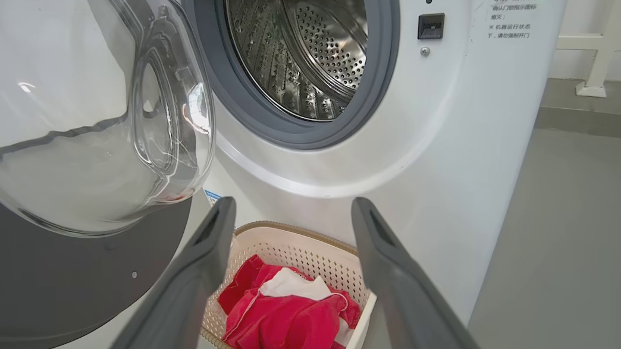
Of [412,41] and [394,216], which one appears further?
[394,216]

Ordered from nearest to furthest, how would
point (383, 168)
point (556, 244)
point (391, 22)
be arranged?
1. point (391, 22)
2. point (383, 168)
3. point (556, 244)

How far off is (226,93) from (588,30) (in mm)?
1118

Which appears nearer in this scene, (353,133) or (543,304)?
(353,133)

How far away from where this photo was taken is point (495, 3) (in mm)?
234

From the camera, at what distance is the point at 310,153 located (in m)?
0.472

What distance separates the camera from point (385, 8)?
0.292 metres

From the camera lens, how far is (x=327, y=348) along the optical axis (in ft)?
1.297

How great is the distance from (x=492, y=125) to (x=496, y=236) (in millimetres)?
145

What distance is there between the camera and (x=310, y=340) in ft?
1.312

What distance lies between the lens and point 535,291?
1.836ft

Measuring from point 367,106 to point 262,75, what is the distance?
11.27 inches

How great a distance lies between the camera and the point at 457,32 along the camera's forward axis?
0.273 meters

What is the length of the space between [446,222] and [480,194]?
0.208 feet

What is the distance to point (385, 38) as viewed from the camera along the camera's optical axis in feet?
1.009

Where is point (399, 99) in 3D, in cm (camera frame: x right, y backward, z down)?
(10.3, -34.3, -8.7)

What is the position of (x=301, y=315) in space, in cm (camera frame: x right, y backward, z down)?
(-1.4, -42.0, 20.0)

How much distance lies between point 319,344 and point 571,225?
633 millimetres

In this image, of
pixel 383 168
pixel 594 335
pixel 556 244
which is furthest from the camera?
pixel 556 244

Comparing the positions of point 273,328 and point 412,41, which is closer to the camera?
point 412,41

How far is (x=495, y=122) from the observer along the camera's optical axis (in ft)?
0.944

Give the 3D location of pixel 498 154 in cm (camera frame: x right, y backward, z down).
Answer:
(18.7, -30.4, -2.0)

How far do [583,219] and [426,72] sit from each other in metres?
0.644
